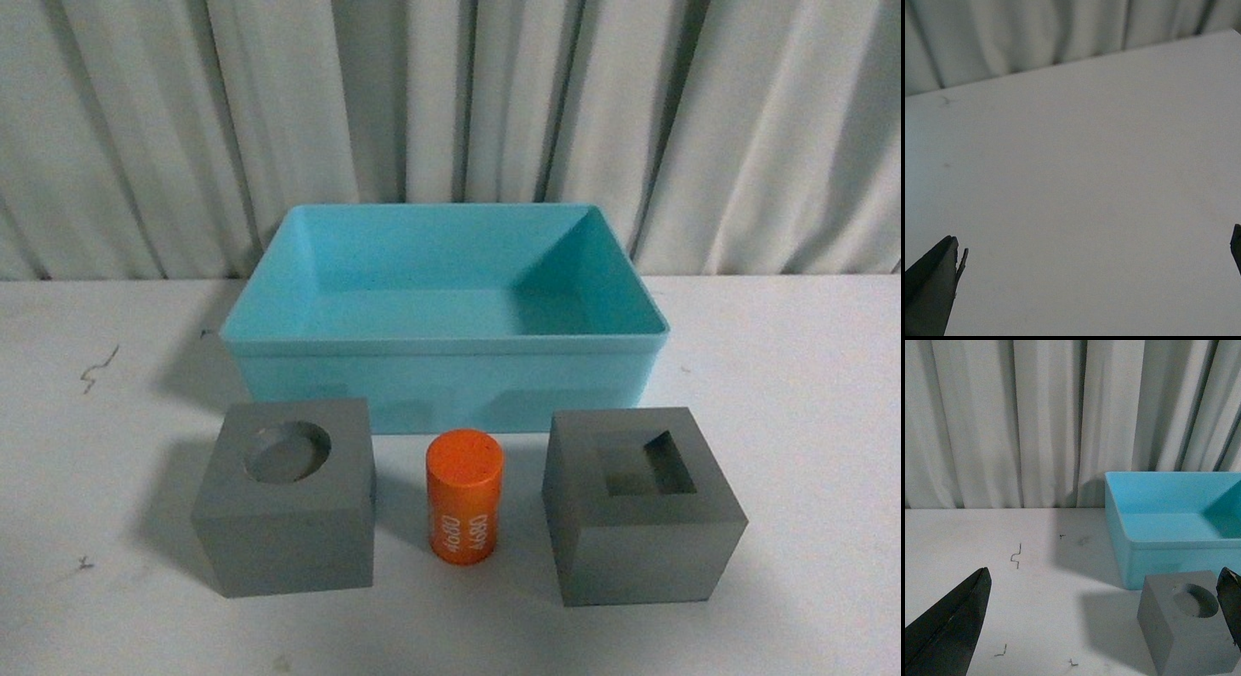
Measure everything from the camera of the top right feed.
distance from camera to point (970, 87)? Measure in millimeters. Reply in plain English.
Point (970, 87) sits 560 millimeters from the camera.

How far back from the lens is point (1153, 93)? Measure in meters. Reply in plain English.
Point (1153, 93) has a depth from the camera of 0.536 meters.

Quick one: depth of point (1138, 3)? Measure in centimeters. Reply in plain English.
The depth of point (1138, 3) is 54.1 centimeters.

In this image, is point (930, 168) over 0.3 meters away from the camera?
Yes.

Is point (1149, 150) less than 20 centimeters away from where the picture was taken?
No.

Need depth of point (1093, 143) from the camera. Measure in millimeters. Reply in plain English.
The range from the camera to point (1093, 143) is 477 millimeters.

